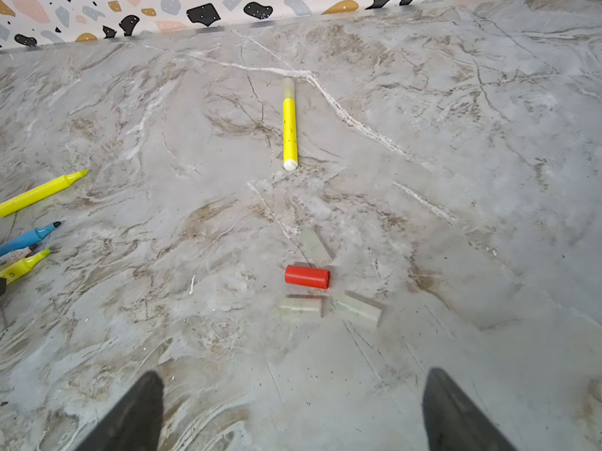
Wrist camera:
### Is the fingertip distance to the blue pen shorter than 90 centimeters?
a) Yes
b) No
a) Yes

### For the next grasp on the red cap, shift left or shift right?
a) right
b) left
a) right

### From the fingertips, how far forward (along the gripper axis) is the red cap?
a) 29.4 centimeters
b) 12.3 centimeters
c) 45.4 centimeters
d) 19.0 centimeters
d) 19.0 centimeters

